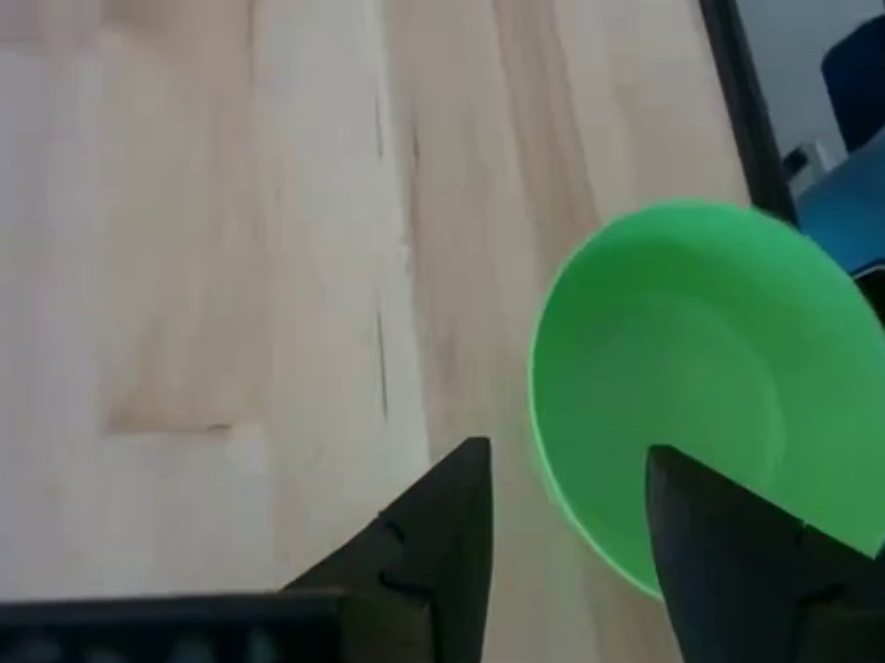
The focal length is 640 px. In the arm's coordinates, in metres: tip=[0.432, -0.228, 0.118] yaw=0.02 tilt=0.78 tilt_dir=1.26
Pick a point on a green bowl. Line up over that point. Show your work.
Green bowl: pixel (713, 352)
Where the gripper would land: (460, 531)
Error right in the picture ≈ 0.088 m
Error up in the picture ≈ 0.064 m
Picture right, in the arm's axes = (cos(yaw), sin(yaw)) = (cos(0.02), sin(0.02)) = (1.000, 0.020)
Picture up, in the arm's axes = (-sin(yaw), cos(yaw)) = (-0.020, 1.000)
Move = error right * picture right + error up * picture up = 0.088 * (1.000, 0.020) + 0.064 * (-0.020, 1.000) = (0.087, 0.066) m
Target = tip + move = (0.432, -0.228) + (0.087, 0.066) = (0.519, -0.162) m
Distance to move = sqrt(0.087^2 + 0.066^2) = 0.109 m
Lined up already (within 0.02 m)? 0.109 >= 0.02, so no
